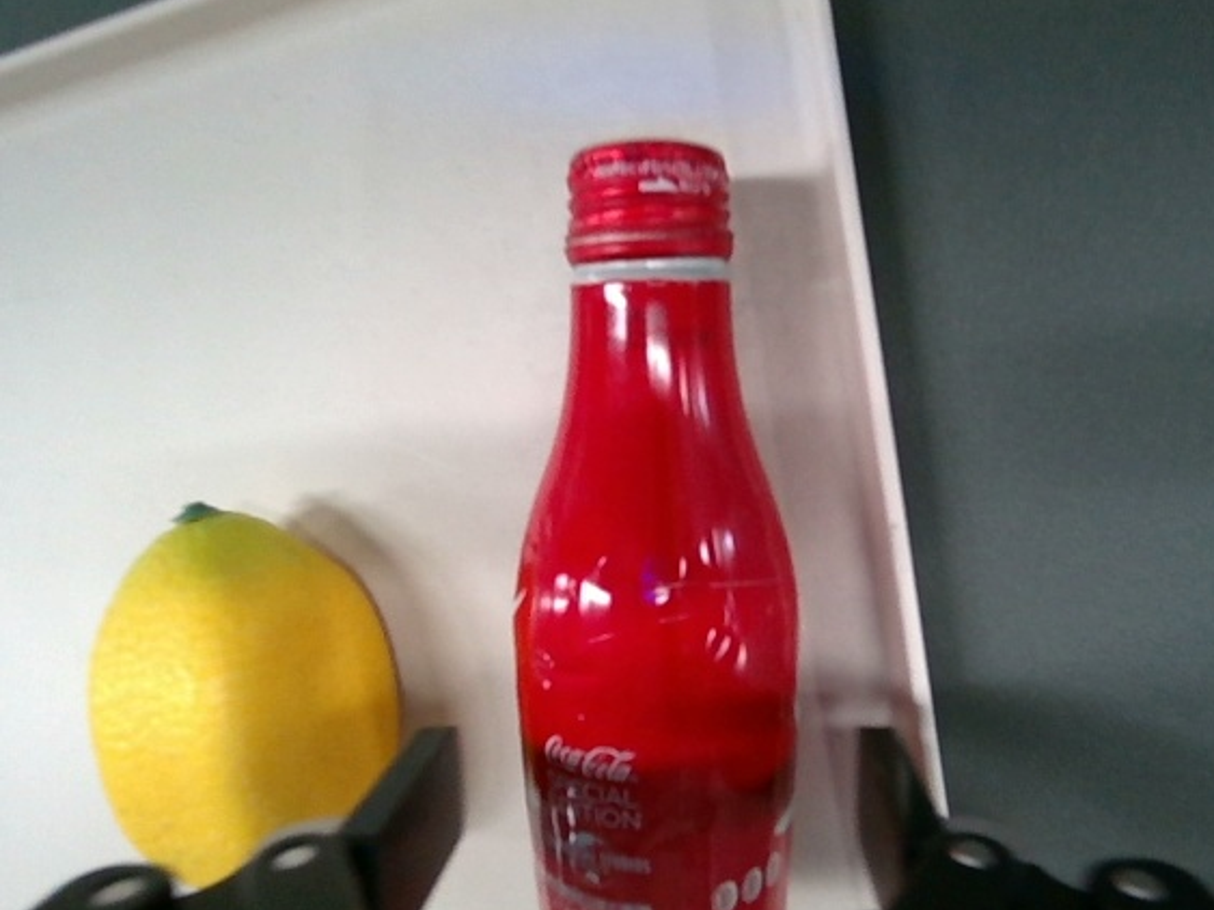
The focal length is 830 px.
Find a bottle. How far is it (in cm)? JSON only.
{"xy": [654, 615], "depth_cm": 13.0}
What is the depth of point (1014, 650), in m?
0.171
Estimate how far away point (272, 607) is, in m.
0.160
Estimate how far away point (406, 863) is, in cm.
11.9
